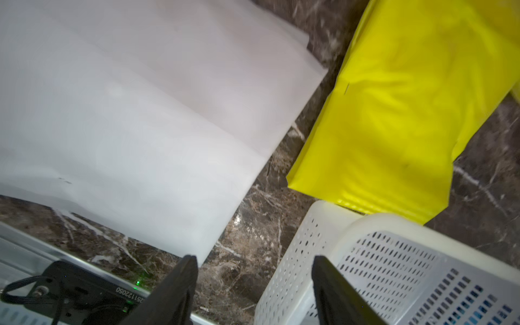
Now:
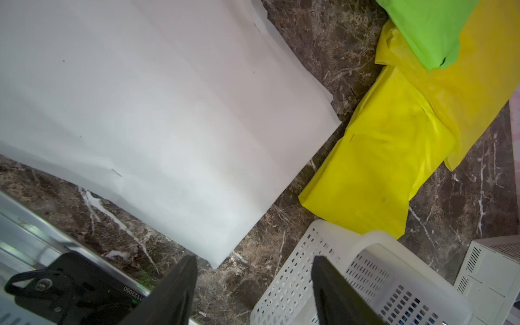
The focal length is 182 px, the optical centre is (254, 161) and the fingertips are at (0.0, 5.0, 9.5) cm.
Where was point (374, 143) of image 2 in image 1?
[381, 89]
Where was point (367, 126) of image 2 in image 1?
[366, 68]
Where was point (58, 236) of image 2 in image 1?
[44, 246]
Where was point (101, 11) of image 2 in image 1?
out of view
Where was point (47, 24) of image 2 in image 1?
out of view
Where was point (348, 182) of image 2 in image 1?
[347, 150]
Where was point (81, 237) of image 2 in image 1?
[63, 246]
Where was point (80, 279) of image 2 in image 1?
[71, 284]
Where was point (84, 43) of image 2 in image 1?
out of view
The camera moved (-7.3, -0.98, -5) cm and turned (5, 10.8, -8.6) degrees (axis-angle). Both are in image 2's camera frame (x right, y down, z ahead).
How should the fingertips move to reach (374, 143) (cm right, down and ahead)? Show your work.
Match in image 1: (381, 89)
Lens distortion: small
Corrected for the turn = (381, 89) rotated by (-5, -10.8, 8.6) degrees = (340, 128)
Parallax in x = 340 - 374 = -34 px
Pixels from centre = 340 - 254 = 86 px
Depth = (focal length · move right - pixels from centre · move ahead) / parallax = (182 · (-7.3) - 86 · (-5)) / (-34) = (-1328.6 - (-430)) / (-34) = -898.6 / (-34) = 26.4 cm
Right of the camera = (x - centre x) · depth / focal length = (374 - 254) · 26.4 / 182 = 17.4 cm
Down from the camera = (y - centre y) · depth / focal length = (143 - 161) · 26.4 / 182 = -2.6 cm
Offset = (right, down, depth) - fingertips = (17.4, -2.6, 26.4) - (0.0, 5.0, 9.5) = (17.4, -7.6, 16.9) cm
Would closing now pinch that exact spot? no
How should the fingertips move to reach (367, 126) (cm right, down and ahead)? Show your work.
Match in image 1: (366, 68)
Lens distortion: small
Corrected for the turn = (366, 68) rotated by (-5, -10.8, 8.6) degrees = (330, 108)
Parallax in x = 330 - 367 = -37 px
Pixels from centre = 330 - 254 = 76 px
Depth = (focal length · move right - pixels from centre · move ahead) / parallax = (182 · (-7.3) - 76 · (-5)) / (-37) = (-1328.6 - (-380)) / (-37) = -948.6 / (-37) = 25.6 cm
Right of the camera ≈ 15.8 cm
Down from the camera ≈ -4.6 cm
Offset = (right, down, depth) - fingertips = (15.8, -4.6, 25.6) - (0.0, 5.0, 9.5) = (15.8, -9.6, 16.1) cm
Would closing now pinch that exact spot? no
